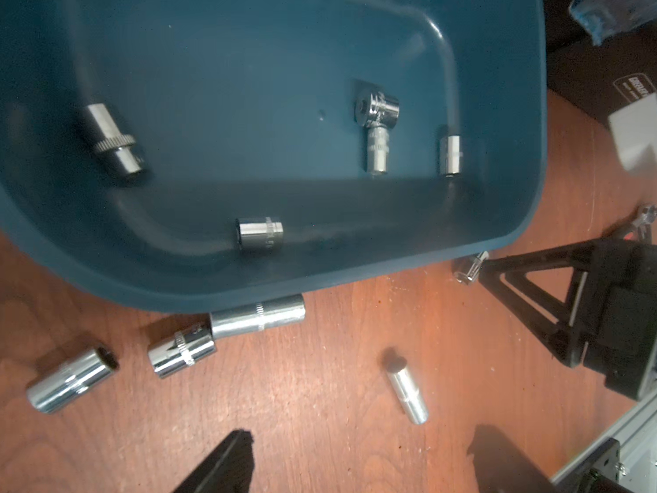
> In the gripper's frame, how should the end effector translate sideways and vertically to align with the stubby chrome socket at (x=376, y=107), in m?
right 0.006, up 0.086
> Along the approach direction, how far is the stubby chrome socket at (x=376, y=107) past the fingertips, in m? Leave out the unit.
0.136
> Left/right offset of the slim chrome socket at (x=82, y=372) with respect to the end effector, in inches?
left 4.6
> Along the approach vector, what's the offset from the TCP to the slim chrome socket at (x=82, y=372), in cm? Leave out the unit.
2.7
